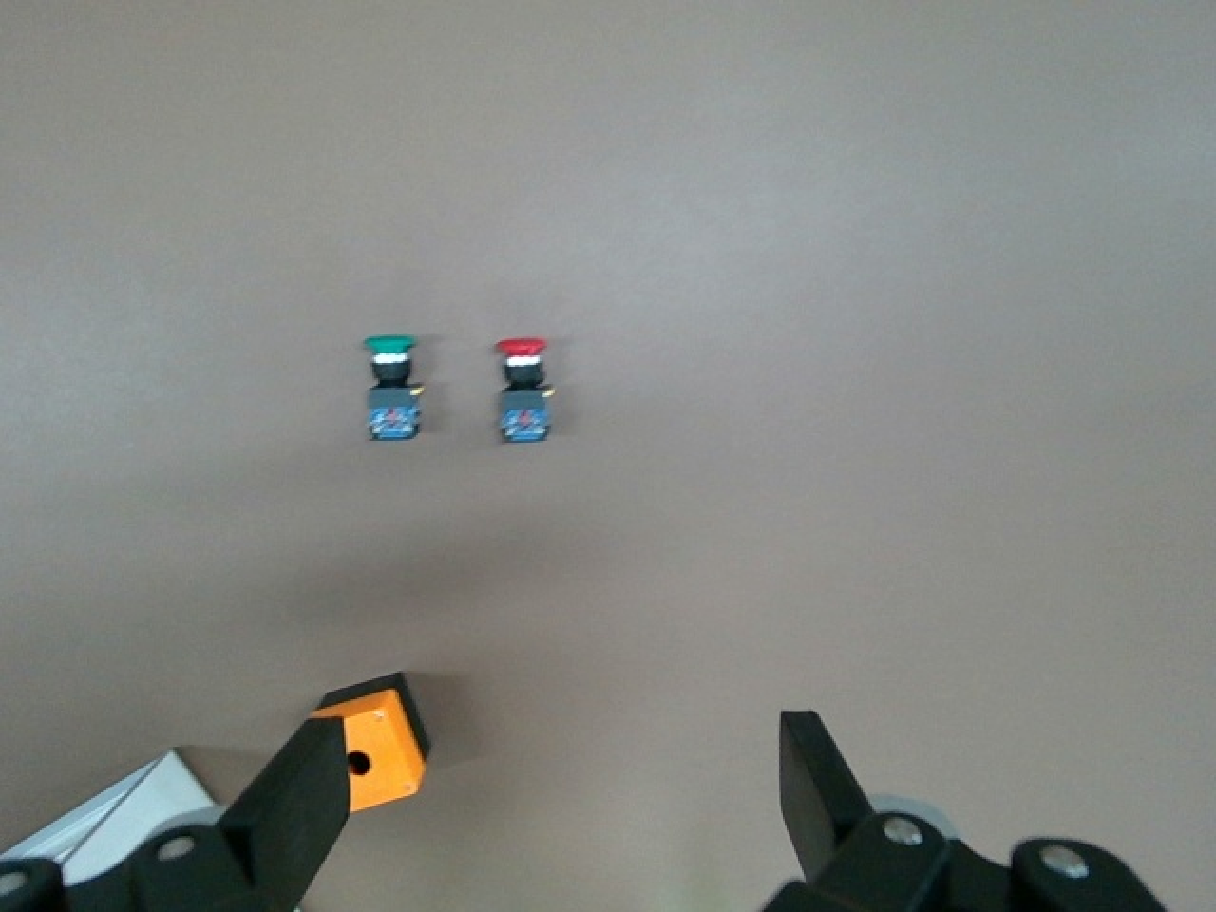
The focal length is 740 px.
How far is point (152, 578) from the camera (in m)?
0.606
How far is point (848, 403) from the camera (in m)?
0.605
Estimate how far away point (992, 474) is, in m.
0.623
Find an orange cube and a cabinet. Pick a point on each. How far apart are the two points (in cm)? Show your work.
Orange cube: at (375, 740), depth ≈ 57.7 cm
Cabinet: at (95, 814), depth ≈ 58.7 cm
Gap across the image ≈ 23.8 cm
Depth gap = 58.7 - 57.7 = 1.0 cm
Total distance = sqrt(gap across the image^2 + depth gap^2) = sqrt(23.8^2 + 1.0^2) = 23.8 cm
